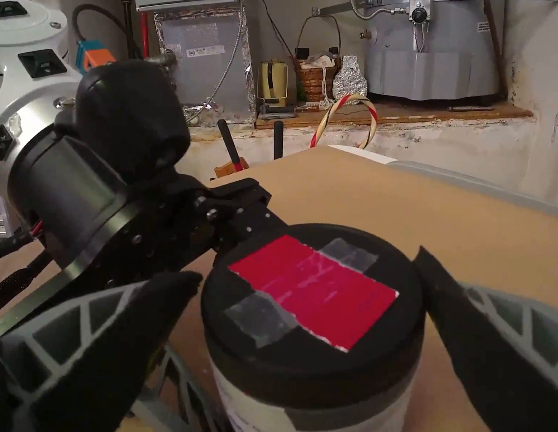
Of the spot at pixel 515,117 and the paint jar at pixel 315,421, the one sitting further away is the spot at pixel 515,117.
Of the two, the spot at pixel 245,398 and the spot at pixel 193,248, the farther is the spot at pixel 193,248.
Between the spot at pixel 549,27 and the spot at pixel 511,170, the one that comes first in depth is the spot at pixel 549,27.
